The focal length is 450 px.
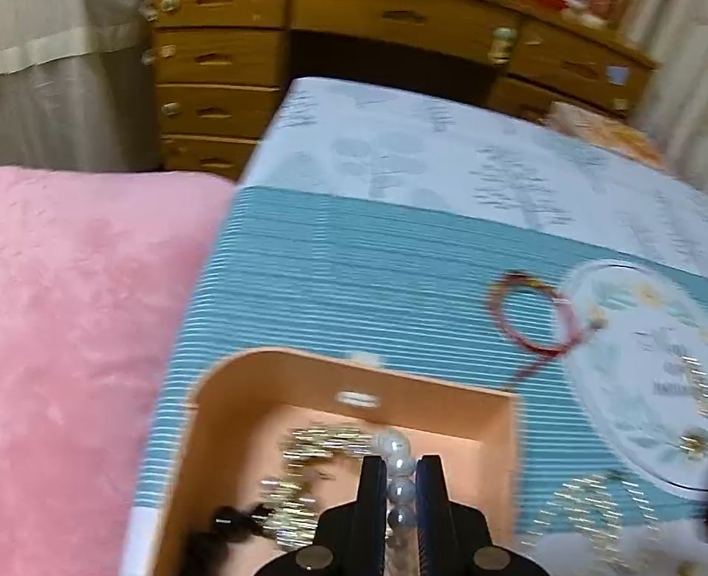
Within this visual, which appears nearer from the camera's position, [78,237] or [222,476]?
[222,476]

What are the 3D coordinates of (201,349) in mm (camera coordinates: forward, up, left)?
(234, -31, 83)

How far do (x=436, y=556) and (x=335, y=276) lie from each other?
0.21m

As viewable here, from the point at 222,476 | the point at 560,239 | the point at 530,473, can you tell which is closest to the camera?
the point at 222,476

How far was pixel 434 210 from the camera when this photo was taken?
0.34 m

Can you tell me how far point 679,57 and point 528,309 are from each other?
3.262 feet

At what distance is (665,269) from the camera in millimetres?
346

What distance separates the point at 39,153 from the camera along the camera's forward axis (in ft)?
3.38

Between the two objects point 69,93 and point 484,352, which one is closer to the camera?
point 484,352

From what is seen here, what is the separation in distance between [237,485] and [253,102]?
1052mm

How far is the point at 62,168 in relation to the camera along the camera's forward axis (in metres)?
1.07

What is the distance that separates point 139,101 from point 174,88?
0.13 m

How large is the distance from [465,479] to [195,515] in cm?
12.7

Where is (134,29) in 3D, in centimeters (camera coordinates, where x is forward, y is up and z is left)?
(91.1, 67.2, 55.7)

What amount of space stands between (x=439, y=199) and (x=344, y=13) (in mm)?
756

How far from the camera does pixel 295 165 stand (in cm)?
35.3

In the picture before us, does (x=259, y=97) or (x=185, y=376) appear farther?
(x=259, y=97)

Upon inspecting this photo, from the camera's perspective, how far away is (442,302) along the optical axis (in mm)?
276

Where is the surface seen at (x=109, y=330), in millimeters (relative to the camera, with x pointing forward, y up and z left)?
(377, -32, 229)

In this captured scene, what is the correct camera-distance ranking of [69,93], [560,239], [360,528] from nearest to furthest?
1. [360,528]
2. [560,239]
3. [69,93]

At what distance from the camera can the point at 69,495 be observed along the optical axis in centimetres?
27.9

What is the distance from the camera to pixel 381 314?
26.4 cm

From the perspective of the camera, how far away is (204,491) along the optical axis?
0.561ft
